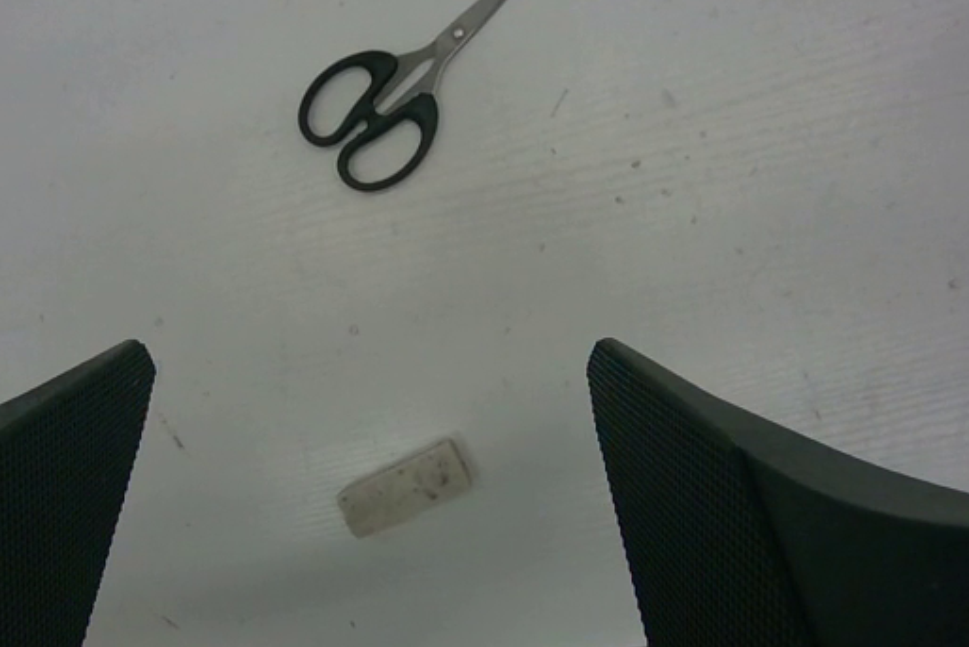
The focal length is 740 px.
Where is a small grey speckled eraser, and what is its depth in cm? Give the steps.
Pixel: (428, 478)
Endpoints: (344, 518), (465, 460)
Apparent span = √((465 − 344)² + (518 − 460)²) = 134 px
Physical span ≈ 5.6 cm
Depth = focal length × physical span ÷ apparent span = 740 × 5.6 ÷ 134 = 30.9 cm
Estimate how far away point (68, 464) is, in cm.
11.1
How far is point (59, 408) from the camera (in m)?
0.110
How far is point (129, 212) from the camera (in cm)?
34.1
